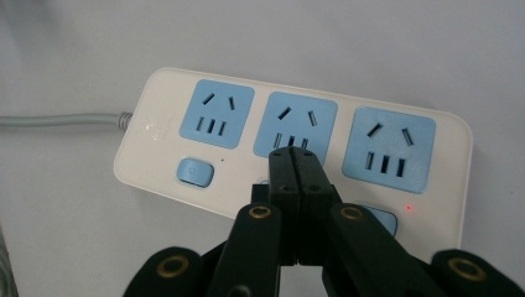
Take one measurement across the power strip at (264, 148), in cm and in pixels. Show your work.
True size ~ 16.3 cm
Opposite edges: (133, 119), (465, 193)
Size in pixels = sqrt((465 - 133)**2 + (193 - 119)**2) = 340 px
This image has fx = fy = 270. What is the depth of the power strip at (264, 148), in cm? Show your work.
Depth = focal length * true size / size in pixels = 270 * 16.3 / 340 = 12.9 cm
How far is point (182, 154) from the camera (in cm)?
13.8
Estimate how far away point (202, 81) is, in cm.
14.7
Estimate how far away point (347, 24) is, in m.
0.170
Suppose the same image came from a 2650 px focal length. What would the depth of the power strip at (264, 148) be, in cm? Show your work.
Depth = focal length * true size / size in pixels = 2650 * 16.3 / 340 = 127.0 cm
